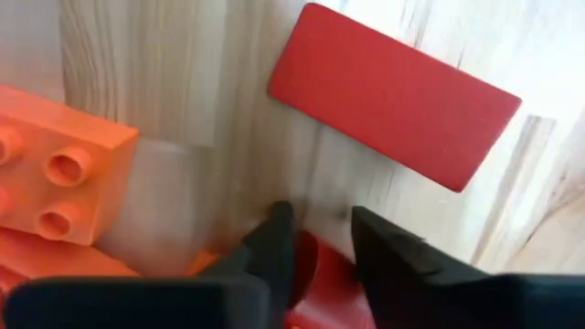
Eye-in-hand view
[request] After rotating the image 360 degrees, is the small red block located at (314, 273) on the right or left of the orange studded block located at (55, 169)? Answer in JSON.
[reply] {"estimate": "right"}
[request] Counting sideways only, which of the flat red block located at (394, 94) or the orange studded block located at (55, 169) sits farther from the left side of the frame? Answer in JSON.
[reply] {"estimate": "the flat red block"}
